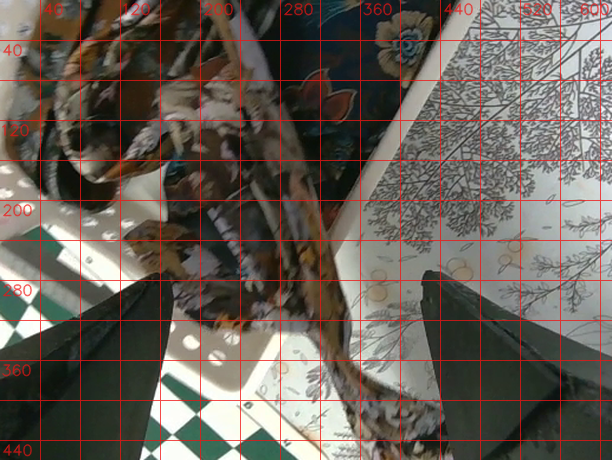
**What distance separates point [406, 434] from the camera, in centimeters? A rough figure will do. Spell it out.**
seventeen centimetres

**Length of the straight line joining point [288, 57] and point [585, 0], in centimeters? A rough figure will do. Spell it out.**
twelve centimetres

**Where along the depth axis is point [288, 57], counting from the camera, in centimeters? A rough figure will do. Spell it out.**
eighteen centimetres

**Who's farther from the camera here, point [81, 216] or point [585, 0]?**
point [81, 216]

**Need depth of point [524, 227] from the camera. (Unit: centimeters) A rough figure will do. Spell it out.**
twenty-five centimetres

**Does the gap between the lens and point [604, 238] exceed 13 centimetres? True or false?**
true

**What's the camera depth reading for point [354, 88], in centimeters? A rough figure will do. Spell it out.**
seventeen centimetres

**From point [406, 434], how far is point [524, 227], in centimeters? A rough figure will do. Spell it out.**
thirteen centimetres

